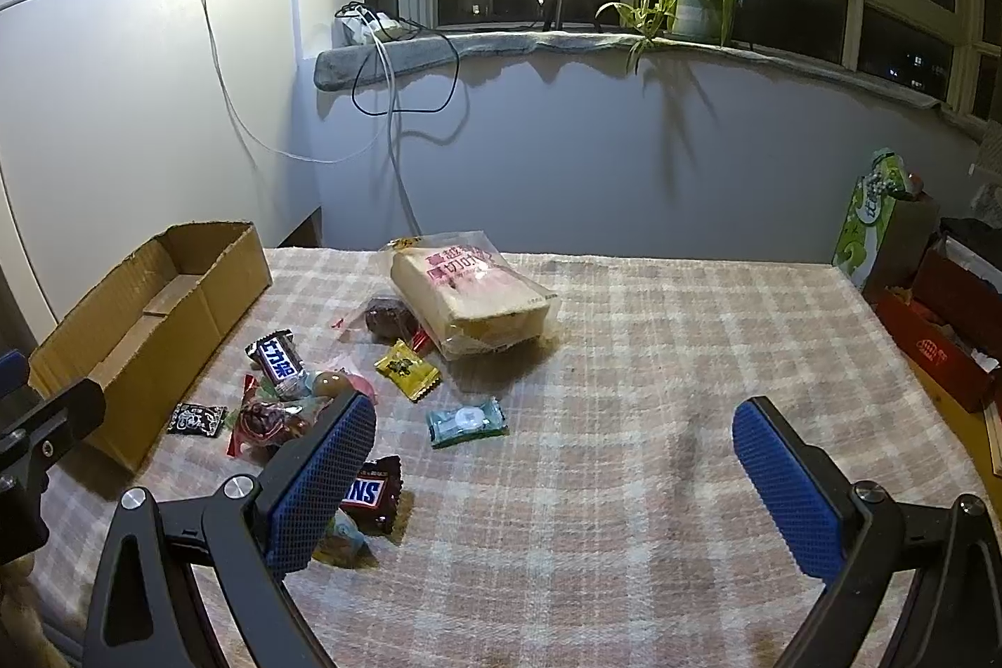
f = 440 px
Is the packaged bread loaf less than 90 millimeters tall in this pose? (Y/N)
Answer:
Y
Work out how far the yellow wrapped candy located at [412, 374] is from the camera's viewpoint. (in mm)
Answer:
About 279 millimeters
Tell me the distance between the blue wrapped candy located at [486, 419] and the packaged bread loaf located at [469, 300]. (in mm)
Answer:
About 76 millimeters
